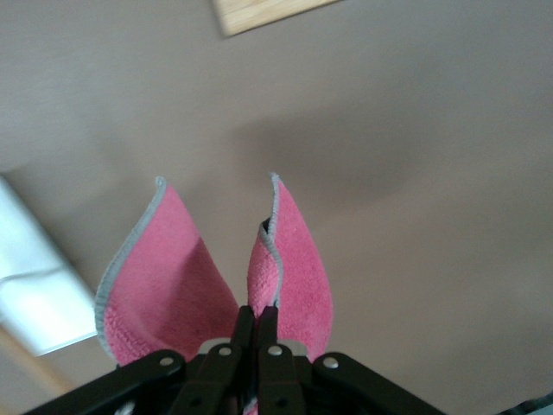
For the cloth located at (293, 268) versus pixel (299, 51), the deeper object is pixel (299, 51).
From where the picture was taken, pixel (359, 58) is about 36.2 cm away.
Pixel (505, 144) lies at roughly 43.7 cm from the camera.
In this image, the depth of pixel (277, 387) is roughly 9.2 cm.
